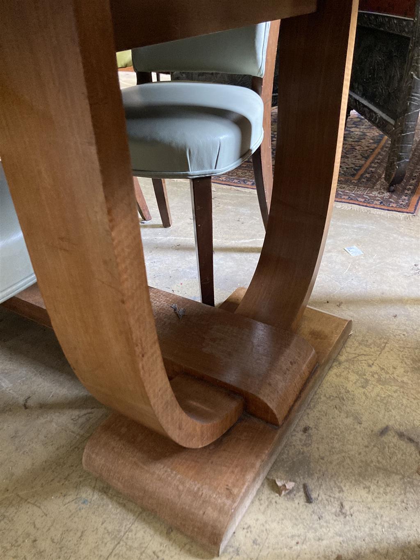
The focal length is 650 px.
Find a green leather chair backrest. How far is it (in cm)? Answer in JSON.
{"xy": [209, 53], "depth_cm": 201.0}
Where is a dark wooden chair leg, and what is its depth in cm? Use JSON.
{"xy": [203, 235], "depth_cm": 175.3}
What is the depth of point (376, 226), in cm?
255.4
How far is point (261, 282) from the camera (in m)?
1.820
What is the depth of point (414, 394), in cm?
167.3
